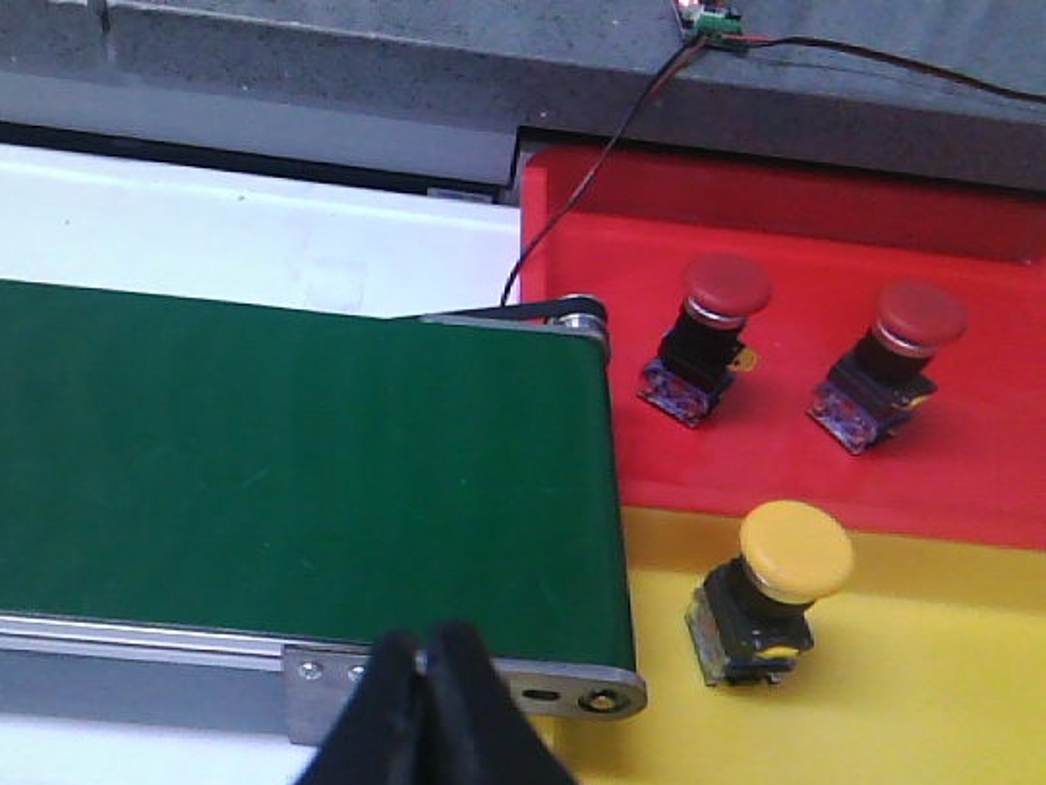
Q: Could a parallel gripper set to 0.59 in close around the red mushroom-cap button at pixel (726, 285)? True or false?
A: false
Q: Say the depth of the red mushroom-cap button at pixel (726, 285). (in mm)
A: 407 mm
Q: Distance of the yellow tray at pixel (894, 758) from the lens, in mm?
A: 355 mm
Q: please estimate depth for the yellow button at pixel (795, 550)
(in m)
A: 0.320 m
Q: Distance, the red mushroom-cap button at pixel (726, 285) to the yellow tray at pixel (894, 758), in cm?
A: 19.6 cm
